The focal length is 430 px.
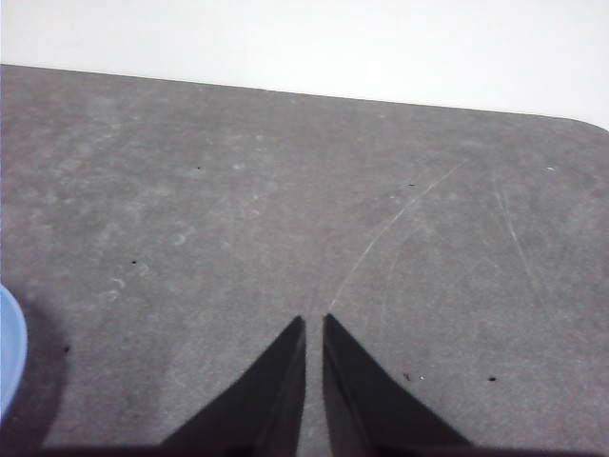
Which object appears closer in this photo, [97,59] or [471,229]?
[471,229]

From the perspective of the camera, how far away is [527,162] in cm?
55.6

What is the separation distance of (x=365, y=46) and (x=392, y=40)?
0.131ft

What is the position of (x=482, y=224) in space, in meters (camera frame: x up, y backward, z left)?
(0.003, -0.412, -0.164)

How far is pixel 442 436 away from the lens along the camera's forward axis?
6.8 centimetres

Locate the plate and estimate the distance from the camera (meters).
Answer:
(8, 353), 0.224 meters

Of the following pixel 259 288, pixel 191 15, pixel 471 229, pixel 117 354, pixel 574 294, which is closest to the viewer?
pixel 117 354

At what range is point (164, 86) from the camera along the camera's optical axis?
64.8cm

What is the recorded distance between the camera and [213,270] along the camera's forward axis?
1.031ft

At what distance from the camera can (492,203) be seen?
0.450 metres

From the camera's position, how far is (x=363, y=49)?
648 millimetres

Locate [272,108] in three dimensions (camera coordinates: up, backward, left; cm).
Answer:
(17.3, -62.3, 5.7)

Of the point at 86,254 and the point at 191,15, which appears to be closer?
the point at 86,254

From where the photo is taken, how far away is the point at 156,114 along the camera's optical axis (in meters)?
0.553

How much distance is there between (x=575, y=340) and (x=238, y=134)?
0.405m

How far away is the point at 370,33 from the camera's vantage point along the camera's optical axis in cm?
63.6

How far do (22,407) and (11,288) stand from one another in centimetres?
9.5

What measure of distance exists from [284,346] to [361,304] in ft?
0.678
